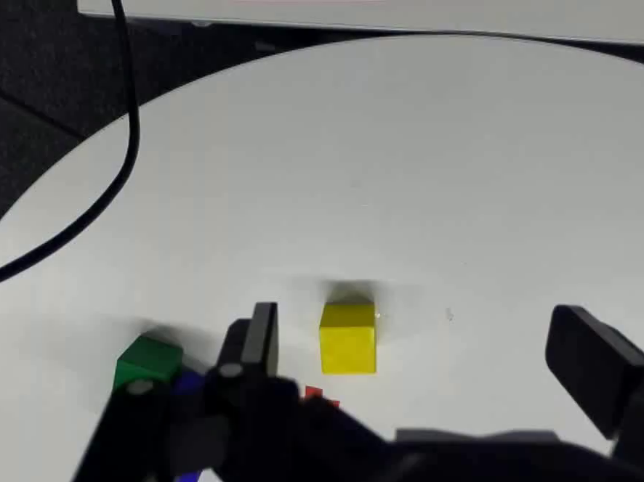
in this photo, which way does the plain yellow cube at pixel (348, 350) have to slide to end up at the green cube at pixel (150, 360): right or left?
A) left B) right
A) left

Fingers open to 0.9 in. Is the plain yellow cube at pixel (348, 350) too wide for them?
A) Yes B) No
A) Yes

